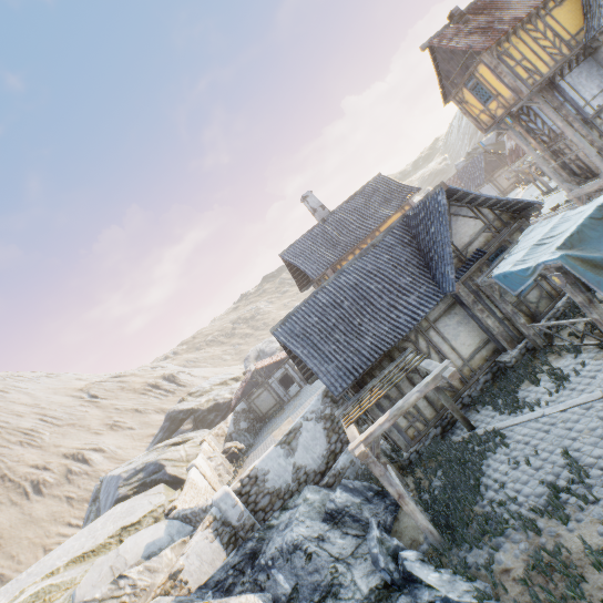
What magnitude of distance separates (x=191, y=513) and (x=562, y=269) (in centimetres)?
1578

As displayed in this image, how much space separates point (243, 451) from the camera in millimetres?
29686

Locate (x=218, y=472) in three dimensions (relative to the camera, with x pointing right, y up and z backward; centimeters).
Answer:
(-604, -1229, -2604)

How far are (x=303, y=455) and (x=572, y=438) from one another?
8.80 meters

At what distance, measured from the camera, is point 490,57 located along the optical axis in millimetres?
17790

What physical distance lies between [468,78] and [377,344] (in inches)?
670

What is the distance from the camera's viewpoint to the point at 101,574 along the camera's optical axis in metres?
13.0

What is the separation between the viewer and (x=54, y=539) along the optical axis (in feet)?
135

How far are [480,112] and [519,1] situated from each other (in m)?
5.27

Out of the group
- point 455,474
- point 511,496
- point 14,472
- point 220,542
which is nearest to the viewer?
point 511,496

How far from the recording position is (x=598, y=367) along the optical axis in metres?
10.1

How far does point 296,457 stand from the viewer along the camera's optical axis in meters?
14.2

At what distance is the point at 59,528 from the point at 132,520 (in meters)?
32.9

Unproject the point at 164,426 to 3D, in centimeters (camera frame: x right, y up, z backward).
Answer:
(-1702, -1530, -4382)

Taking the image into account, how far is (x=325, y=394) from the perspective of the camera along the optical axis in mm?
15375

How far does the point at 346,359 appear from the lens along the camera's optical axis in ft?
40.6

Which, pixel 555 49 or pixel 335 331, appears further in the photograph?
pixel 555 49

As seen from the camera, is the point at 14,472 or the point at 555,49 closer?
the point at 555,49

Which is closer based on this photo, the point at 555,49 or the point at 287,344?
the point at 287,344

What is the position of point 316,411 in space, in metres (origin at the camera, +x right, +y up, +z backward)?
(0.57, -4.52, -15.03)

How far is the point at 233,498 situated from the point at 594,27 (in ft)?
86.7

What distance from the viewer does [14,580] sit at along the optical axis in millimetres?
16960

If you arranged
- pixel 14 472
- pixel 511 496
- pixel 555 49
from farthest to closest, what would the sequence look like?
pixel 14 472, pixel 555 49, pixel 511 496
